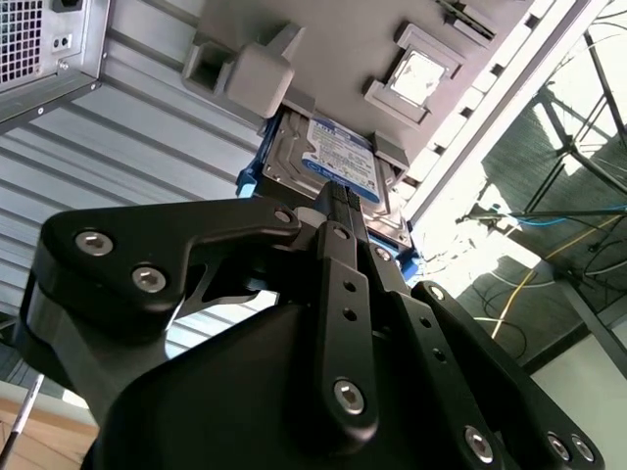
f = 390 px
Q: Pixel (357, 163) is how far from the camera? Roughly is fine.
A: 0.29 m.
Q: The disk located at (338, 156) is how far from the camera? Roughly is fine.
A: 0.28 m.
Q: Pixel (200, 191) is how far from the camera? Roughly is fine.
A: 0.40 m.
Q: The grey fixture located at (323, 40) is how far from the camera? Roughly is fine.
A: 0.31 m.
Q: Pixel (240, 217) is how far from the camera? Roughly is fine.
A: 0.10 m.
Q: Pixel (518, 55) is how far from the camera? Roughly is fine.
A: 0.31 m.
